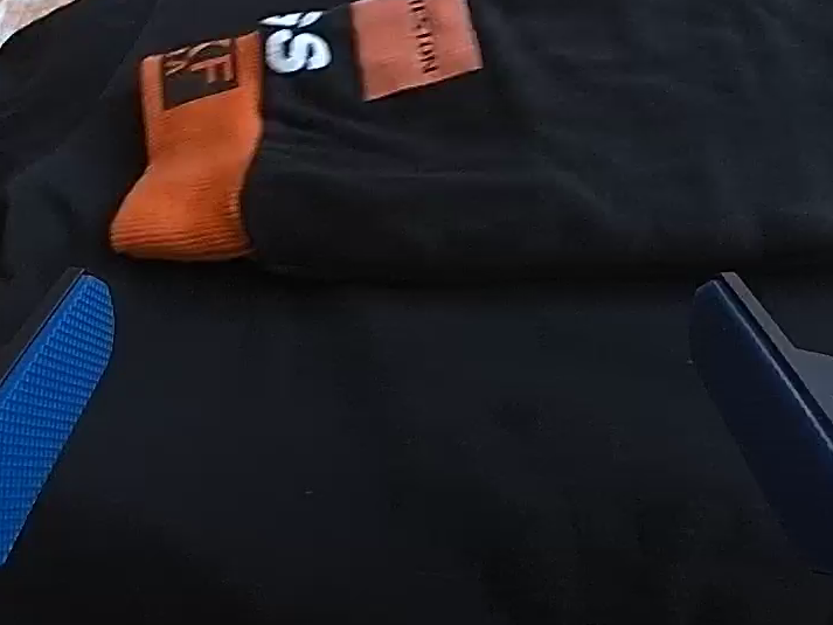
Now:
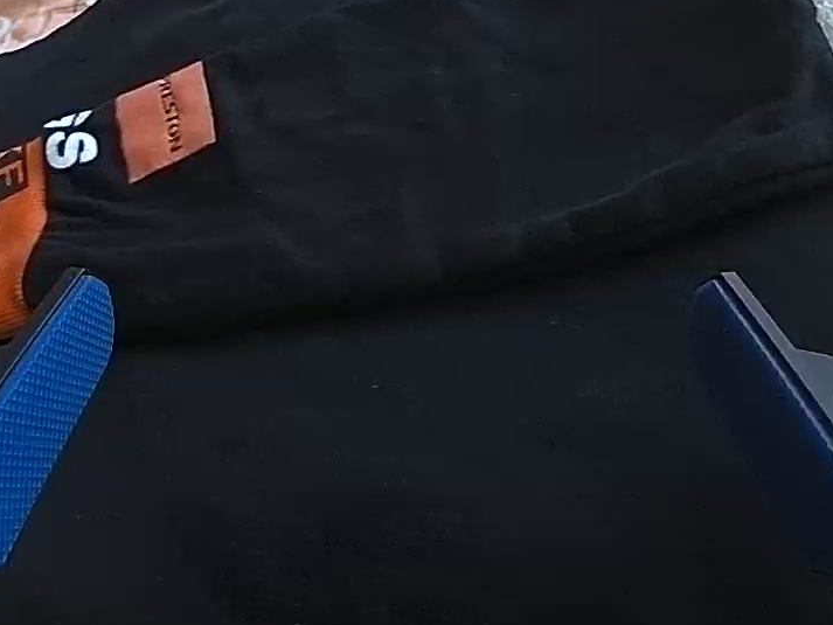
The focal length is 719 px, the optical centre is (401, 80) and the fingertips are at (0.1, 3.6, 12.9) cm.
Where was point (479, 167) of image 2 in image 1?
[785, 140]
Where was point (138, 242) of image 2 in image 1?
[384, 168]
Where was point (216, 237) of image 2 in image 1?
[486, 174]
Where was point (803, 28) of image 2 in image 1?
out of view
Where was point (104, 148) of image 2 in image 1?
[337, 57]
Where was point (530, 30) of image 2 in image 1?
[818, 10]
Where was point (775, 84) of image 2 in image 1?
out of view
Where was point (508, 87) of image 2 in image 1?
[806, 63]
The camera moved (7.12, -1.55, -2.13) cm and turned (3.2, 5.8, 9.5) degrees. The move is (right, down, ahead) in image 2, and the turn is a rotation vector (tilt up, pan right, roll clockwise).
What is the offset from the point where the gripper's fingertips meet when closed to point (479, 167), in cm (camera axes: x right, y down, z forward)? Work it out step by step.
Same point in image 1: (785, 140)
Lens distortion: too large to triangulate
Estimated depth ≈ 22.0 cm
Right of the camera = (x - centre x) * depth / focal length = (479 - 401) * 22.0 / 719 = 2.4 cm
Down from the camera = (y - centre y) * depth / focal length = (167 - 80) * 22.0 / 719 = 2.7 cm
From the fingertips = (right, down, depth) - fingertips = (2.4, 2.7, 22.0) - (0.1, 3.6, 12.9) = (2.3, -0.9, 9.1) cm
Between the fingers? no
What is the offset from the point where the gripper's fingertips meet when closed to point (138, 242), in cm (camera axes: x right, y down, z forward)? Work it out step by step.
Same point in image 1: (384, 168)
Lens distortion: too large to triangulate
Estimated depth ≈ 23.0 cm
Right of the camera ≈ -9.0 cm
Down from the camera ≈ 5.5 cm
From the fingertips = (right, down, depth) - fingertips = (-9.0, 5.5, 23.0) - (0.1, 3.6, 12.9) = (-9.1, 1.9, 10.1) cm
Between the fingers? no
